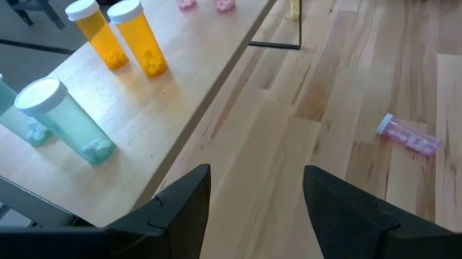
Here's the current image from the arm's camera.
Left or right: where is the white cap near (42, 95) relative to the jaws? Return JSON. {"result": "left"}
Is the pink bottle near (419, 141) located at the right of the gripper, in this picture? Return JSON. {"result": true}
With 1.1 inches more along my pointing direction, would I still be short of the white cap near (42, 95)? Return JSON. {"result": true}
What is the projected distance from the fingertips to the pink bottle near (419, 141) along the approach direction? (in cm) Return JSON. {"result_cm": 18.0}
